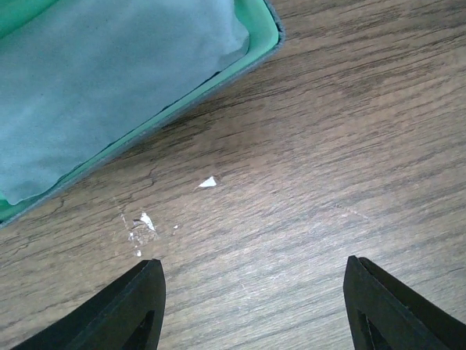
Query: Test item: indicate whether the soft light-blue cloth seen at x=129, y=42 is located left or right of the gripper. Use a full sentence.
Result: To bring the tool in line with the soft light-blue cloth seen at x=129, y=42, nudge it left.
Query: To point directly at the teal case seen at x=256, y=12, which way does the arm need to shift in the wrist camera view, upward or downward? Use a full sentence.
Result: In this camera frame, the fingers aim at the teal case seen at x=256, y=12 once they move up.
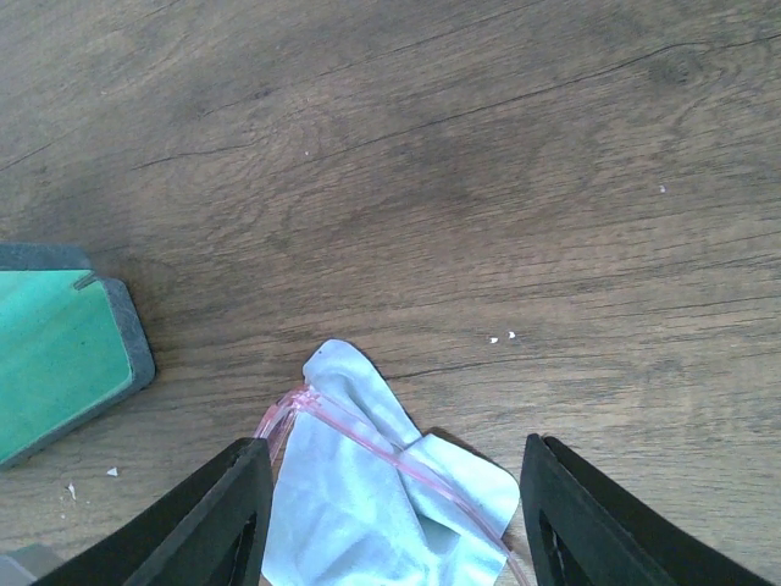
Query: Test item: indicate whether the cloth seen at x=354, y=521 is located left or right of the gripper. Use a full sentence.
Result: To bring the tool in line with the cloth seen at x=354, y=521, nudge it left.
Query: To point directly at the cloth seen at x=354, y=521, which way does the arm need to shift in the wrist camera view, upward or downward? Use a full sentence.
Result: In this camera frame, the fingers aim at the cloth seen at x=354, y=521 once they move down.
